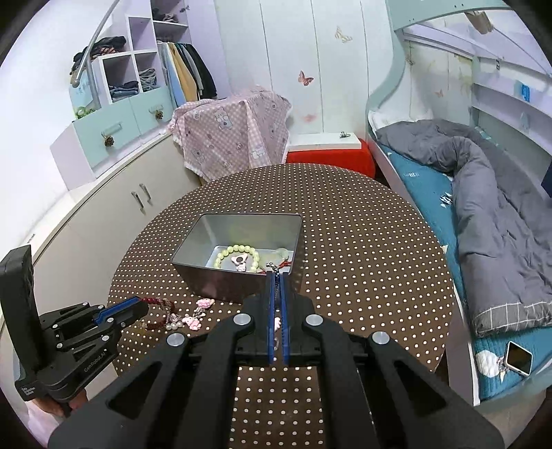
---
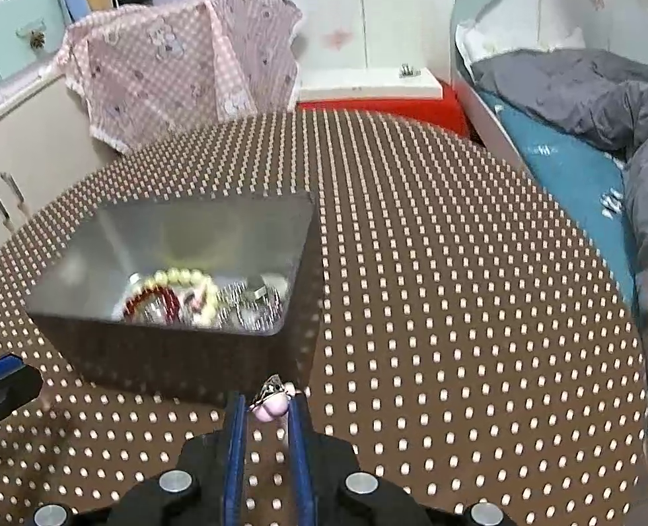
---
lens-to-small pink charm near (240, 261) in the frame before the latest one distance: 11.4 inches
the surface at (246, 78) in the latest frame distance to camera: 40.0 inches
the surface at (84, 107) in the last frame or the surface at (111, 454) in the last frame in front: the surface at (111, 454) in the last frame
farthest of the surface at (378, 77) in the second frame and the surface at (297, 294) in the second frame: the surface at (378, 77) in the second frame
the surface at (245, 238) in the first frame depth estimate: 11.9 inches
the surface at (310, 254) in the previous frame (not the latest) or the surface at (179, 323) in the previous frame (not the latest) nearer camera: the surface at (179, 323) in the previous frame (not the latest)
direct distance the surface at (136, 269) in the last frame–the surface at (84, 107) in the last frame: 41.6 inches
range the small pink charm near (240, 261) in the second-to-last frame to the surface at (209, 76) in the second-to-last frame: 64.1 inches
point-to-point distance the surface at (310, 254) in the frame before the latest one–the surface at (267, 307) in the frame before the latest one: 8.2 inches
